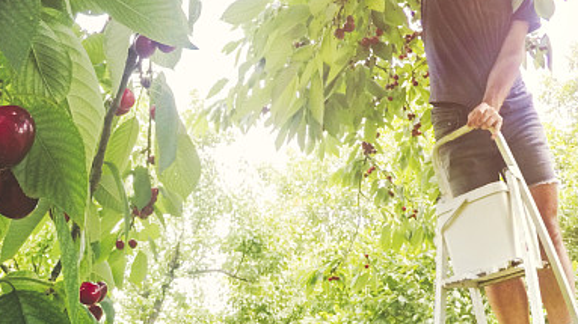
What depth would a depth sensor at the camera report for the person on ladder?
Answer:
~9.4ft
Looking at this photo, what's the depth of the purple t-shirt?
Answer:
~10.1ft
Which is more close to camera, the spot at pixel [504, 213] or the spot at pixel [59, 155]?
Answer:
The spot at pixel [59, 155]
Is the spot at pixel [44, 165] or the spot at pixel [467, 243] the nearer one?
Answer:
The spot at pixel [44, 165]
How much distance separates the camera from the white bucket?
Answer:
~9.2ft
